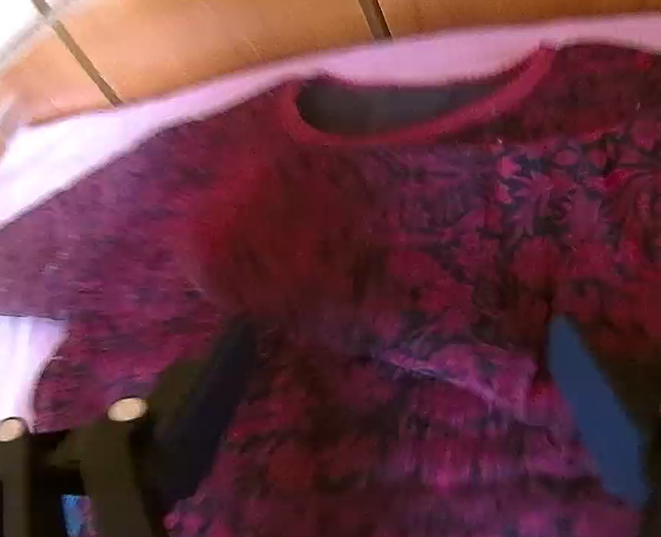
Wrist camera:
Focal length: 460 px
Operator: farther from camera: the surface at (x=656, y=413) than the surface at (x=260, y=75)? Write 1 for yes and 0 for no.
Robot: 0
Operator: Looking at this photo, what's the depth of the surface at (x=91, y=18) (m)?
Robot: 0.38 m or so.
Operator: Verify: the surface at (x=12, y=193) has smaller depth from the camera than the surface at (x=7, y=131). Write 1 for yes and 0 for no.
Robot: 1
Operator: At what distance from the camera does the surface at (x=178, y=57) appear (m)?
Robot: The camera is 0.41 m from the surface at (x=178, y=57).
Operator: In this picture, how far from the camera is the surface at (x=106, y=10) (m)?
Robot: That's 0.37 m.
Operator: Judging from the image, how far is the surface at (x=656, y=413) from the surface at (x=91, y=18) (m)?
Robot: Around 0.53 m.
